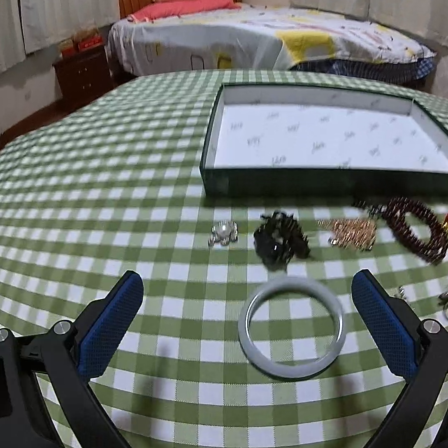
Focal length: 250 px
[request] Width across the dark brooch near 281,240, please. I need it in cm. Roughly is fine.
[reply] 4 centimeters
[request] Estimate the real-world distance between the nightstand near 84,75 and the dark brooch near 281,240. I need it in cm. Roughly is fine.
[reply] 218 centimeters
